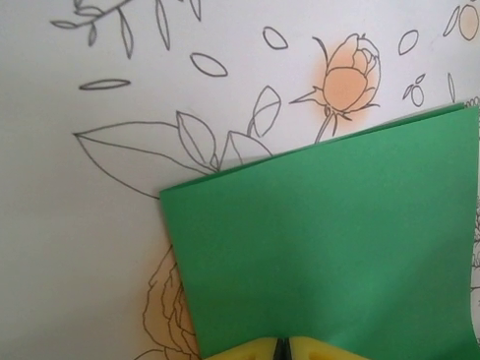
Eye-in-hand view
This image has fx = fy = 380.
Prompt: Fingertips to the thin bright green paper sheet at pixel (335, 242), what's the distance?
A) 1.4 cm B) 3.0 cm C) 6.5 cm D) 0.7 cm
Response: B

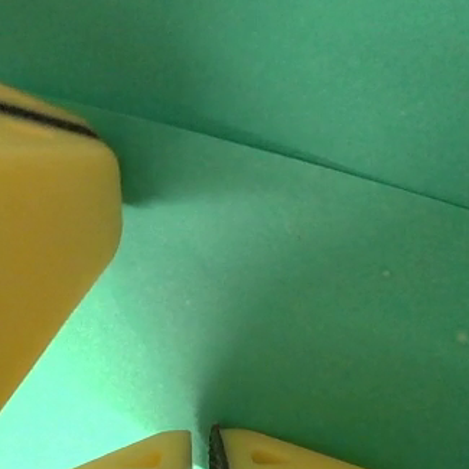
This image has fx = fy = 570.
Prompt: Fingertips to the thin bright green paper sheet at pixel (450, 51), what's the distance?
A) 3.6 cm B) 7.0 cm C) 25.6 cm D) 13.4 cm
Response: B

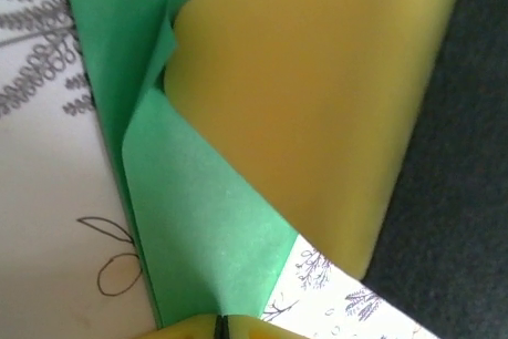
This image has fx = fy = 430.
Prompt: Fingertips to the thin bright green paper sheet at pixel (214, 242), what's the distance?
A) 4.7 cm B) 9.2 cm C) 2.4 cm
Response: C

